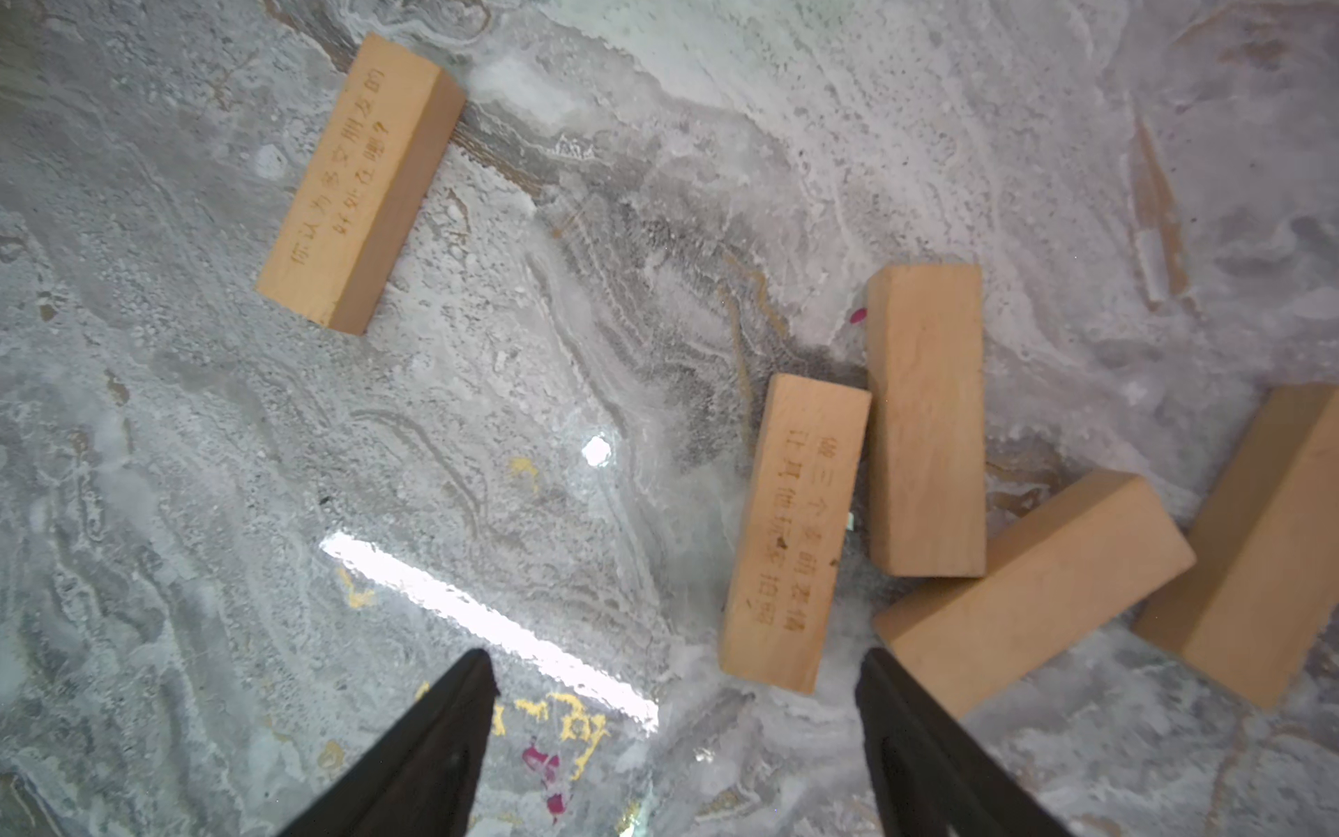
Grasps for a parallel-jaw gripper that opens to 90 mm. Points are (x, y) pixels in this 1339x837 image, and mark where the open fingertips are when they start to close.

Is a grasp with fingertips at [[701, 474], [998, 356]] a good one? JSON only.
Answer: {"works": true}

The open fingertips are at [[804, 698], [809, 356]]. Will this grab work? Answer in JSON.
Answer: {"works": true}

